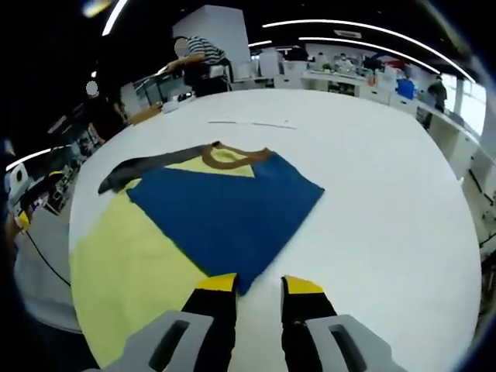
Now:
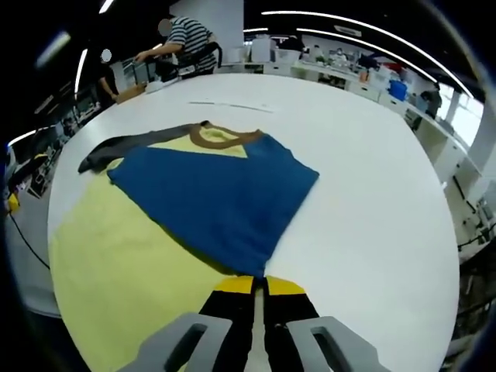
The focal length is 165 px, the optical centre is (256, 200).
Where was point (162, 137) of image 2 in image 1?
[177, 158]
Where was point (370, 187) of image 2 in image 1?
[391, 195]
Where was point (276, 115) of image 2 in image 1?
[291, 129]
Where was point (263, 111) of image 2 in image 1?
[278, 126]
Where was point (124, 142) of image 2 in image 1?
[141, 164]
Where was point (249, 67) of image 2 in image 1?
[260, 81]
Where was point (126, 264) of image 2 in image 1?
[146, 283]
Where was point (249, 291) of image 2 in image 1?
on the gripper
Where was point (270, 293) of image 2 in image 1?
on the gripper
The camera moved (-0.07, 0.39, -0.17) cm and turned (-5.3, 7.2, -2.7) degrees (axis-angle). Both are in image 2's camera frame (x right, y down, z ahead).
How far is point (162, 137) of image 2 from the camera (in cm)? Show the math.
In image 1: (177, 158)
Lens distortion: too large to triangulate
Estimated depth: about 27.0 cm
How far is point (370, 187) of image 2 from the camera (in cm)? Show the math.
In image 1: (391, 195)
Lens distortion: too large to triangulate
Estimated depth: about 18.6 cm
